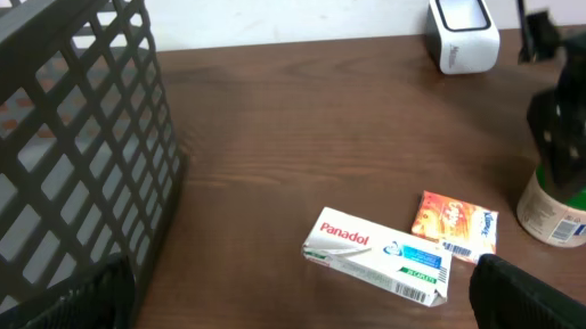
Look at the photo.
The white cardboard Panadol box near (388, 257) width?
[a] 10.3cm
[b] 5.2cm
b
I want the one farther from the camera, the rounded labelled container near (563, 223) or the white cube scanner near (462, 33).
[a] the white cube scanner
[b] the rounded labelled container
a
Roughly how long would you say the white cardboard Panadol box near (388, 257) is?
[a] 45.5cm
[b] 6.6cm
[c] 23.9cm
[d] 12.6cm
d
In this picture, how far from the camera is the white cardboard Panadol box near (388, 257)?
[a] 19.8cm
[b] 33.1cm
b
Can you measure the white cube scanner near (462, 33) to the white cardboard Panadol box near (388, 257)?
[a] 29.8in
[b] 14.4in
b
